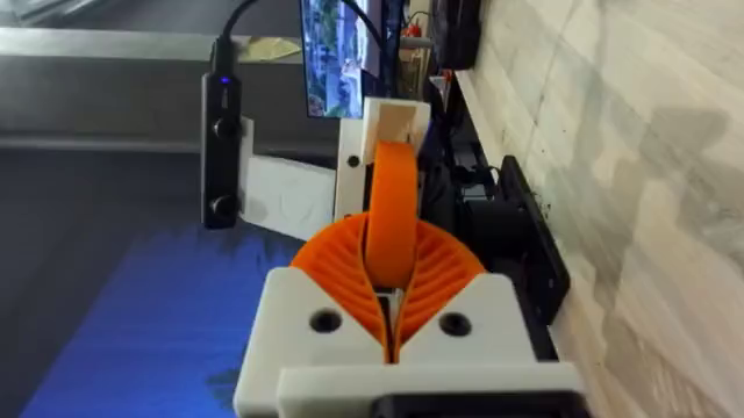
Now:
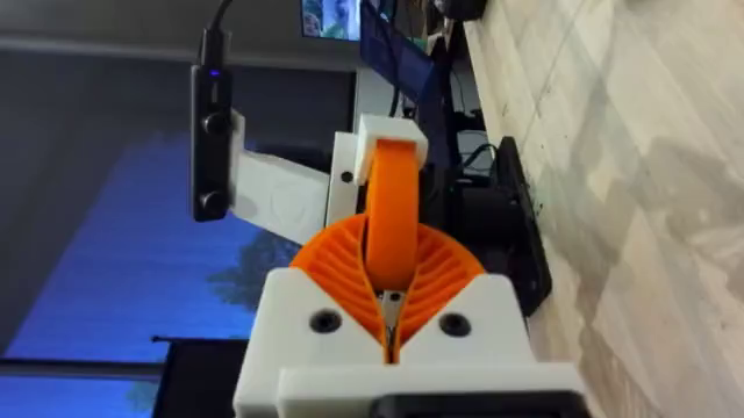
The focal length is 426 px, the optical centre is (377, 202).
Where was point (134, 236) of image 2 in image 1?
[134, 324]
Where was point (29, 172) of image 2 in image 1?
[35, 262]
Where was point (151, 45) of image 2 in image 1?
[164, 140]
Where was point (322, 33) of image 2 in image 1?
[326, 113]
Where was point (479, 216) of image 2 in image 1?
[488, 224]
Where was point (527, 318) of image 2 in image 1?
[549, 329]
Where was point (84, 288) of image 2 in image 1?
[77, 382]
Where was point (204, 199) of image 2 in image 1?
[213, 204]
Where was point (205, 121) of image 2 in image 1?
[214, 126]
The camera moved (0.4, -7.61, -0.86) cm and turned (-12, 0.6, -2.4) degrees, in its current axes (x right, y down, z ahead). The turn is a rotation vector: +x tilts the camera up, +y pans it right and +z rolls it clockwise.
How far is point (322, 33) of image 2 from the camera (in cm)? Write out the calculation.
In image 1: (326, 113)
Lens distortion: small
Corrected for the turn = (326, 113) rotated by (12, -0.6, 2.4) degrees = (324, 12)
Disparity in y = 12 − 33 = -21 px
Pixels from centre = 12 − 202 = -190 px
Depth = (focal length × move down − pixels from centre × move ahead) ÷ disparity = (426 × (-7.61) − (-190) × (-0.86)) ÷ (-21) = (-3241.86 − 163.4) ÷ (-21) = -3405.26 ÷ (-21) = 162.2 cm
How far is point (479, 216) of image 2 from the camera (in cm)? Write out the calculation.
In image 1: (488, 224)
Lens distortion: small
Corrected for the turn = (488, 224) rotated by (12, -0.6, 2.4) degrees = (485, 139)
Disparity in y = 139 − 216 = -77 px
Pixels from centre = 139 − 202 = -63 px
Depth = (focal length × move down − pixels from centre × move ahead) ÷ disparity = (426 × (-7.61) − (-63) × (-0.86)) ÷ (-77) = (-3241.86 − 54.18) ÷ (-77) = -3296.04 ÷ (-77) = 42.8 cm
